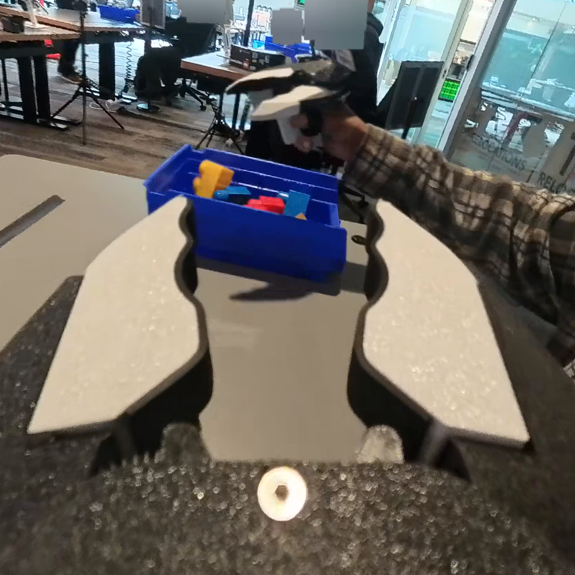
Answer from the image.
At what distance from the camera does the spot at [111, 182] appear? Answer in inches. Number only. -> 27.4
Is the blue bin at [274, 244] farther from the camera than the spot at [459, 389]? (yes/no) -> Yes.
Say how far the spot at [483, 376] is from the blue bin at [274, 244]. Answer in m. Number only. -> 0.475
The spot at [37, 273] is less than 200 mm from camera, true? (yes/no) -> No.
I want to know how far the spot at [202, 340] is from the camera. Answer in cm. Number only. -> 7.7
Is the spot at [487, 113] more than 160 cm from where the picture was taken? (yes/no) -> Yes.
